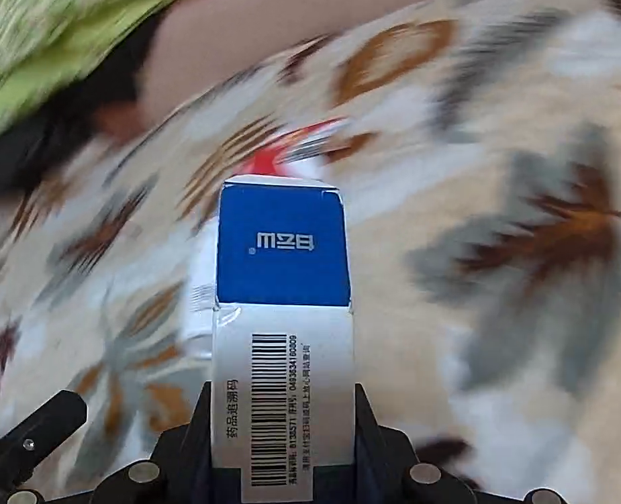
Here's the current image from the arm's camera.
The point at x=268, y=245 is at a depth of 4.0 in.
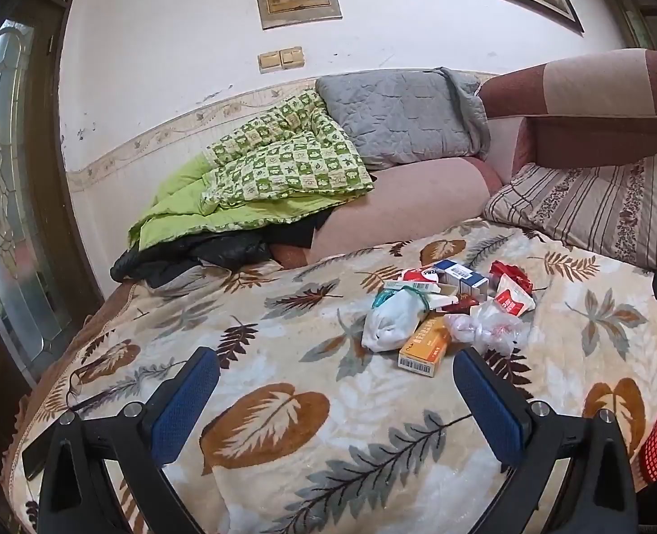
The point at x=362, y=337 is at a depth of 13.6 in.
